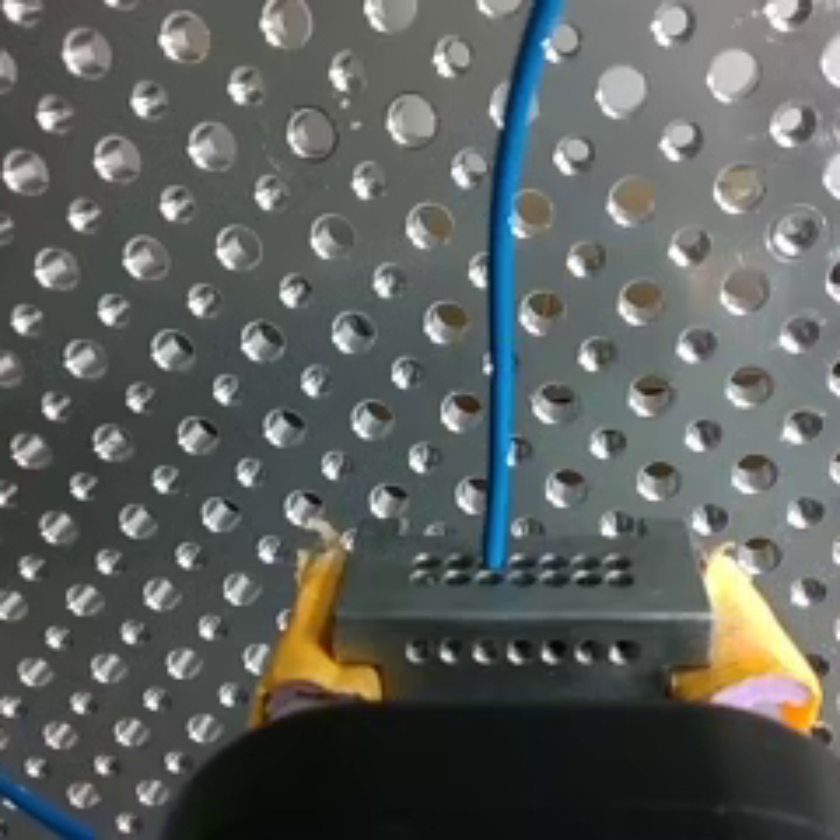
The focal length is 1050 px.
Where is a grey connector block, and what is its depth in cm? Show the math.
Location: (575, 624)
Edge pixels: (337, 612), (708, 612)
Apparent span = 708 - 337 = 371 px
Real span ≈ 4.0 cm
Distance = focal length * real span / apparent span = 1050 * 4.0 / 371 = 11.3 cm
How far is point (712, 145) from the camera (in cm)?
19.7
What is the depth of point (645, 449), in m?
0.23
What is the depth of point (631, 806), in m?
0.07
